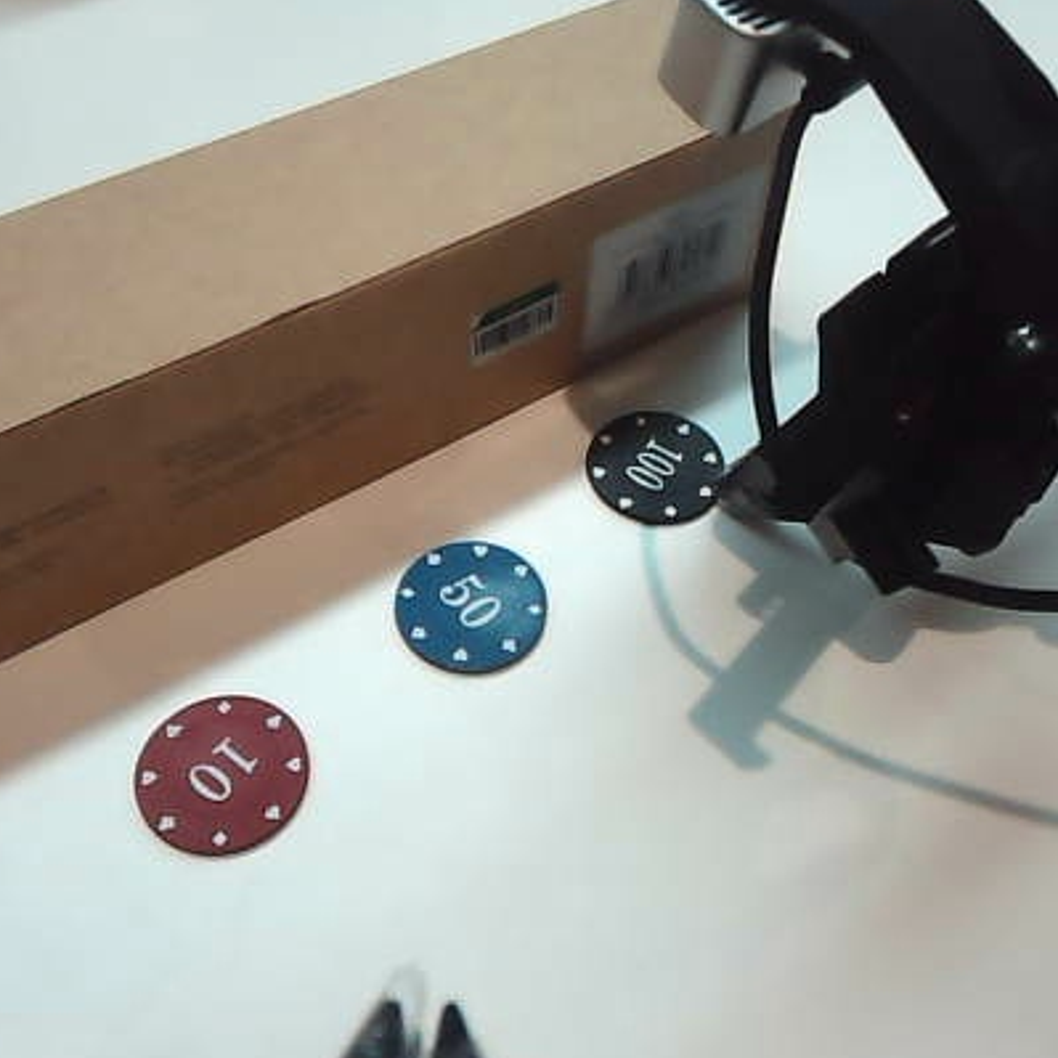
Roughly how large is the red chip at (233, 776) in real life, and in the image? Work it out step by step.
True size ≈ 3.8 cm
Edges: (136, 776), (306, 776)
Apparent size = 306 - 136 = 170 px
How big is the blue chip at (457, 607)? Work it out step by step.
True size ≈ 3.7 cm
Edges: (396, 607), (544, 607)
Apparent size = 544 - 396 = 148 px
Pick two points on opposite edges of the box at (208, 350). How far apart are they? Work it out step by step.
True size ≈ 9.0 cm
Edges: (123, 176), (290, 517)
Apparent size = √((290 - 123)² + (517 - 176)²) = 380 px
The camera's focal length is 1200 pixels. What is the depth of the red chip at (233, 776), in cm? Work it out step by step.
Distance from the camera = focal length · true size / apparent size = 1200 · 3.8 / 170 = 26.8 cm
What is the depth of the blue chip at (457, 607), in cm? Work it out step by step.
Distance from the camera = focal length · true size / apparent size = 1200 · 3.7 / 148 = 30.0 cm
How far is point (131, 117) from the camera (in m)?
0.41
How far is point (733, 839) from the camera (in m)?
0.27
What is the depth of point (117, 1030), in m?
0.24
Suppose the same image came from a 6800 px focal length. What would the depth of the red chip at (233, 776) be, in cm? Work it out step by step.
Distance from the camera = focal length · true size / apparent size = 6800 · 3.8 / 170 = 152.0 cm
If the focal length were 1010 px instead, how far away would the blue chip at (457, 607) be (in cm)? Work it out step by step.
Distance from the camera = focal length · true size / apparent size = 1010 · 3.7 / 148 = 25.2 cm
